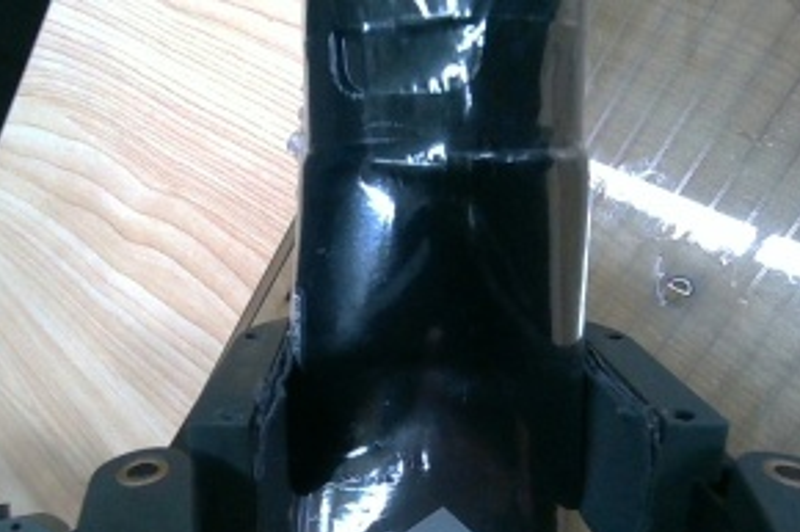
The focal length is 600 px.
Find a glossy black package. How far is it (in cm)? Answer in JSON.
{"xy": [440, 293], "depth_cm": 7.6}
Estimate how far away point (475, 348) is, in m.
0.077
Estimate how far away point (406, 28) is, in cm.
7.3
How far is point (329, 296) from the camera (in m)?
0.079
